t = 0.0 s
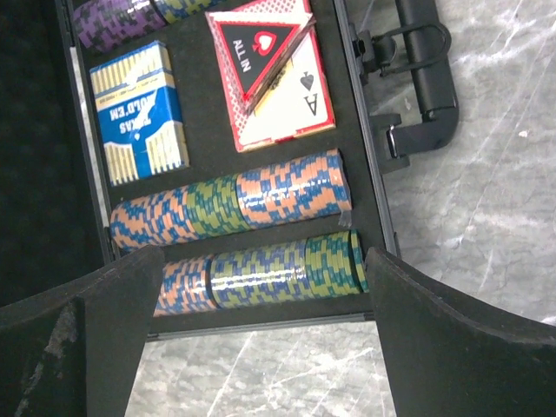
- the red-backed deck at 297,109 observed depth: 23.2 cm.
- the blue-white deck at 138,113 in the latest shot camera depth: 27.0 cm.
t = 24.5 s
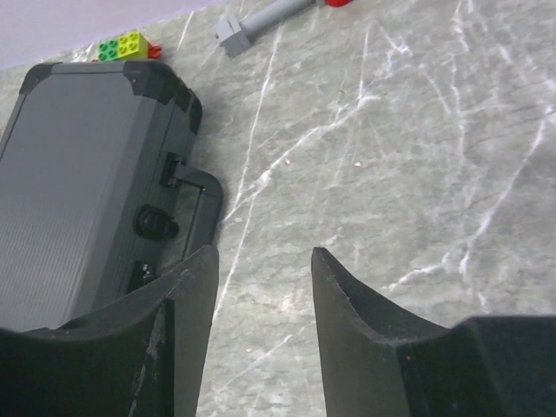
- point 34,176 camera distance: 40.1 cm.
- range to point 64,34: 57.7 cm.
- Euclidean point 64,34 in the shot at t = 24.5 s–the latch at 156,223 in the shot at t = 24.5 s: 39.7 cm.
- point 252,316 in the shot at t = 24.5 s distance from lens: 38.4 cm.
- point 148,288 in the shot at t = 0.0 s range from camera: 13.5 cm.
